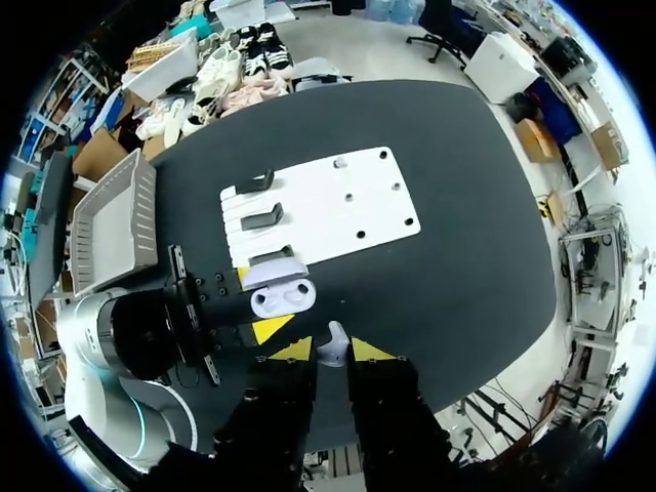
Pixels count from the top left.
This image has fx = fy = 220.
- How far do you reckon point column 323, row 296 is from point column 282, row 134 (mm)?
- 291 mm
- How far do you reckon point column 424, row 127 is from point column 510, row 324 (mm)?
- 447 mm
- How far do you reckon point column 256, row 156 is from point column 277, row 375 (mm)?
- 359 mm
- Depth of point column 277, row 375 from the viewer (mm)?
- 77 mm
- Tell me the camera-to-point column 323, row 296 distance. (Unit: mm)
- 320 mm
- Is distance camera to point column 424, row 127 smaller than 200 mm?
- no
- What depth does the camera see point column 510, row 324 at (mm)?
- 327 mm
